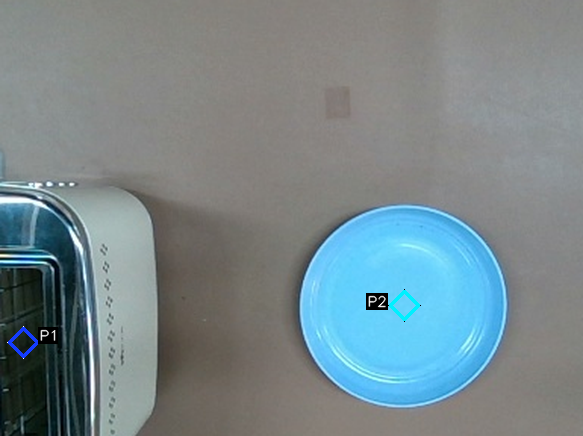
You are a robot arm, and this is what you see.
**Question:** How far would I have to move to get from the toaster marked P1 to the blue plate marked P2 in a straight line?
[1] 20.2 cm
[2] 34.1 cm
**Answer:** [2] 34.1 cm

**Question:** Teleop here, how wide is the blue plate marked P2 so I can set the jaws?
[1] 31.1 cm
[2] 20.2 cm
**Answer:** [2] 20.2 cm

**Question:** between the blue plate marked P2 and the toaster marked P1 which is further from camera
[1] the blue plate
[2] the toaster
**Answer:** [1] the blue plate

